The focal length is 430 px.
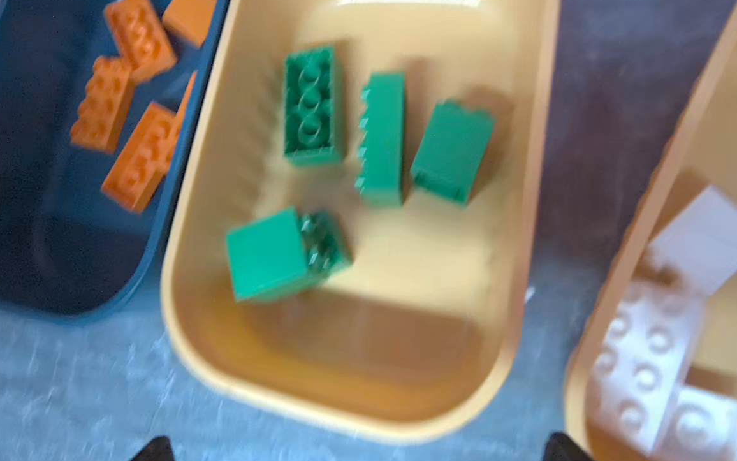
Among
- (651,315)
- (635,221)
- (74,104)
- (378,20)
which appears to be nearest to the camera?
(635,221)

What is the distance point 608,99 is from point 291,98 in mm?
182

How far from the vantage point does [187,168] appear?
212 mm

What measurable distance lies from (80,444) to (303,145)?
0.743 ft

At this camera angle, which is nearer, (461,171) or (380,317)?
(461,171)

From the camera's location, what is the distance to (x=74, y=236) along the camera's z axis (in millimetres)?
294

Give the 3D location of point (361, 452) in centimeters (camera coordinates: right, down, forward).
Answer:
(-0.4, 11.2, 23.4)

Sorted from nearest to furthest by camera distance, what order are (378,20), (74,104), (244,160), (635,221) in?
(635,221) < (244,160) < (378,20) < (74,104)

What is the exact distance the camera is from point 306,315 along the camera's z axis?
0.822 ft

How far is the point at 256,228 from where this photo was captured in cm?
20.8

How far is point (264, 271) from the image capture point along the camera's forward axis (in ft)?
0.663

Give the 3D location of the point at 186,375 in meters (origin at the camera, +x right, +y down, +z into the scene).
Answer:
(-0.113, 0.084, 0.262)

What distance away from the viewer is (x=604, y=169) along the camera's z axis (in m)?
0.237

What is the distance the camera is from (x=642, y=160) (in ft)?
0.767

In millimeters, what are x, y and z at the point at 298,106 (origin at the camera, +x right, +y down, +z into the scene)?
(-43, -70, 256)

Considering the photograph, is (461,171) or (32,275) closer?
(461,171)

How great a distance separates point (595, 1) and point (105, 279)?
0.349 metres

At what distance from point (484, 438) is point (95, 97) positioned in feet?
1.082

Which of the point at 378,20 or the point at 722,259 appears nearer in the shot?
the point at 722,259

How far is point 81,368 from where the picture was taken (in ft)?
0.909

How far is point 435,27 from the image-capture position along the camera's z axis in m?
0.268

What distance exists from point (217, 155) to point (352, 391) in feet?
0.436

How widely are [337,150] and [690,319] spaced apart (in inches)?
7.21
